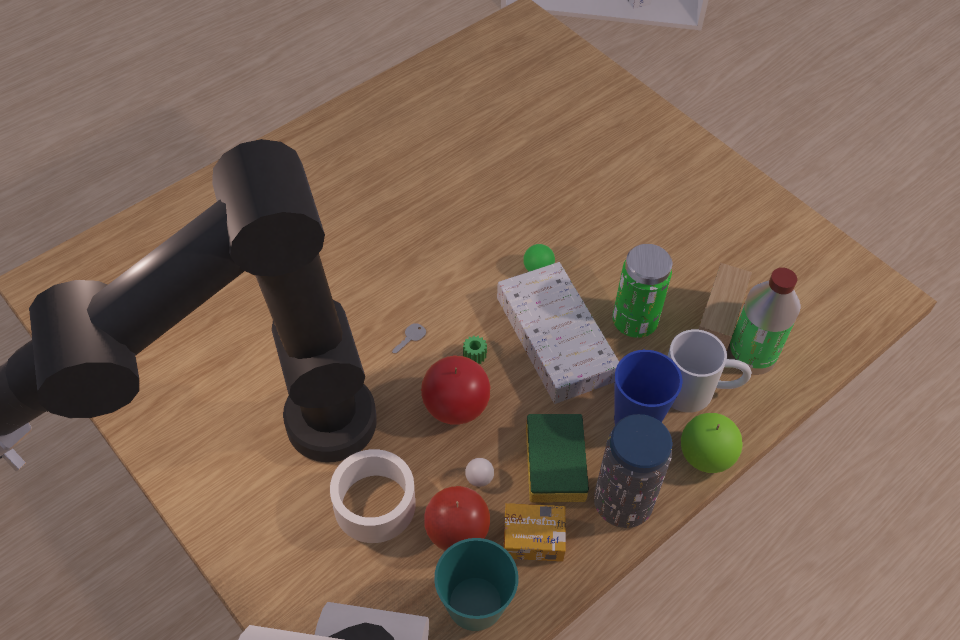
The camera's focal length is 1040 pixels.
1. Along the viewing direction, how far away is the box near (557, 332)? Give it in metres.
1.3
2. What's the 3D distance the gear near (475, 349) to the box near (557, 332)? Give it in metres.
0.1
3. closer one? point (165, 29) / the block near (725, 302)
block near (725, 302)
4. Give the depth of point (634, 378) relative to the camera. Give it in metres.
1.3
